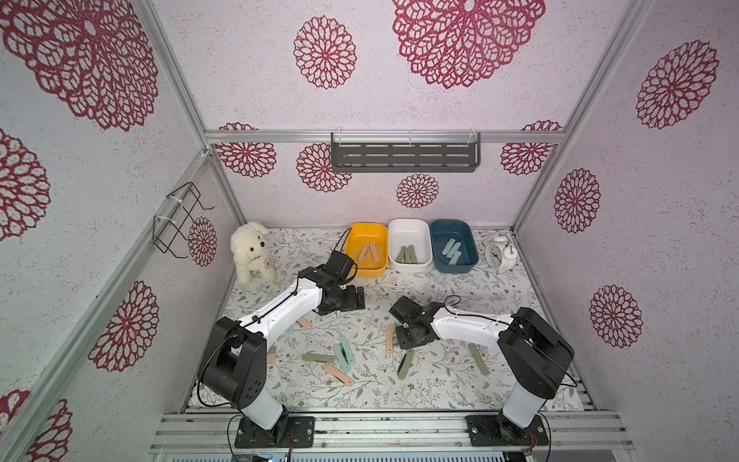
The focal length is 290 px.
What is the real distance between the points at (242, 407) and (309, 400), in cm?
39.0
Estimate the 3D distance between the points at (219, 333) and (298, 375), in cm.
45.8
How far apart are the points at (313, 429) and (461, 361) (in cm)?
46.8
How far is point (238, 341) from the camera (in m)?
0.489
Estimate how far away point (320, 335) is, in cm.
93.1
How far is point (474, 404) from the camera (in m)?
0.803
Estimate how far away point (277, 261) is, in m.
1.127
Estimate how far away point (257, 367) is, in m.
0.458
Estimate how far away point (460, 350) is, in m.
0.901
